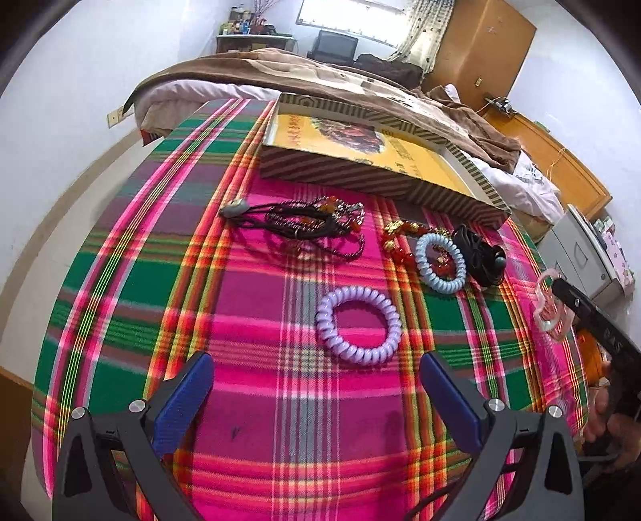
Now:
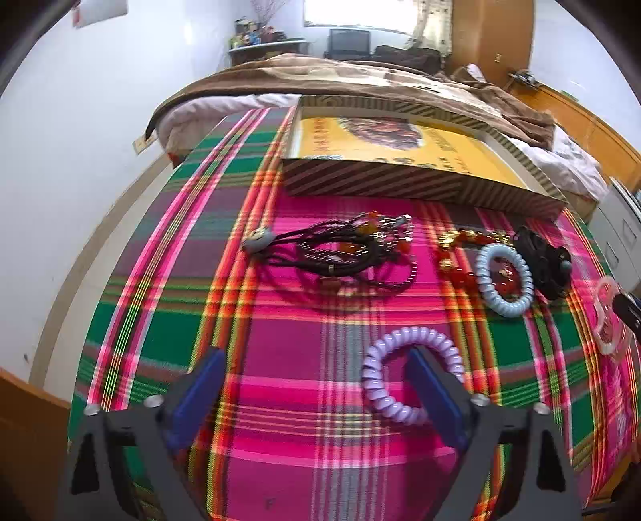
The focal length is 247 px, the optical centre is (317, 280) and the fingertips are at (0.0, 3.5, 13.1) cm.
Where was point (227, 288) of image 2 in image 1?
[204, 244]
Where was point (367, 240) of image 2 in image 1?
[326, 216]
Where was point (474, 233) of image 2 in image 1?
[417, 225]
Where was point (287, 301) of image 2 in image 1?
[256, 259]
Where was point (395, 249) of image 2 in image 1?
[347, 226]
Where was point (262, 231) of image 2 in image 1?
[239, 200]
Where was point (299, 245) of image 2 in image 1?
[269, 215]
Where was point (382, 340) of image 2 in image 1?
[333, 292]
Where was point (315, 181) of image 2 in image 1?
[286, 167]
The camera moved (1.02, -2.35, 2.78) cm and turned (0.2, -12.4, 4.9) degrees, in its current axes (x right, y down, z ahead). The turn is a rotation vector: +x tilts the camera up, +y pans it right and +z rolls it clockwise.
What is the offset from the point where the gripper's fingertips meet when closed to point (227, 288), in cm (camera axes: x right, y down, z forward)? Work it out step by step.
Same point in image 1: (204, 244)
Lens distortion: too large to triangulate
Depth ≈ 14.2 cm
Right of the camera ≈ -5.5 cm
Down from the camera ≈ 0.5 cm
From the fingertips = (right, down, depth) − fingertips = (-5.5, 0.5, 14.2) − (0.0, 3.5, 13.1) = (-5.5, -3.0, 1.1) cm
Would the fingertips close on that exact spot? no
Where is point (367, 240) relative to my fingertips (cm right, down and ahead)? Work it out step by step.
Same point in image 1: (326, 216)
Lens distortion: small
With the camera's turn undone = (326, 216) rotated by (-0.2, 12.4, -4.9) degrees = (375, 212)
Parallax in y = 212 − 240 = -28 px
Pixels from centre = 212 − 280 = -68 px
Depth = (focal length × move down − pixels from centre × move ahead) / parallax = (247 × (-2.35) − (-68) × 2.78) / (-28) = (-580.45 − (-189.04)) / (-28) = -391.41 / (-28) = 14.0 cm
Right of the camera = (x − centre x) × depth / focal length = (367 − 317) × 14.0 / 247 = 2.8 cm
Down from the camera = (y − centre y) × depth / focal length = (240 − 280) × 14.0 / 247 = -2.3 cm
From the fingertips = (right, down, depth) − fingertips = (2.8, -2.3, 14.0) − (0.0, 3.5, 13.1) = (2.8, -5.8, 0.9) cm
Would the fingertips close on that exact spot? no
